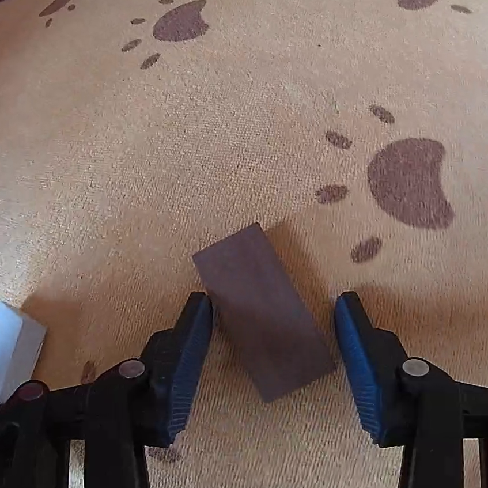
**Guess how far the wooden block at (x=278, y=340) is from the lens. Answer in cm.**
approx. 11.2 centimeters

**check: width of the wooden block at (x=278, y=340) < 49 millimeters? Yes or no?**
yes

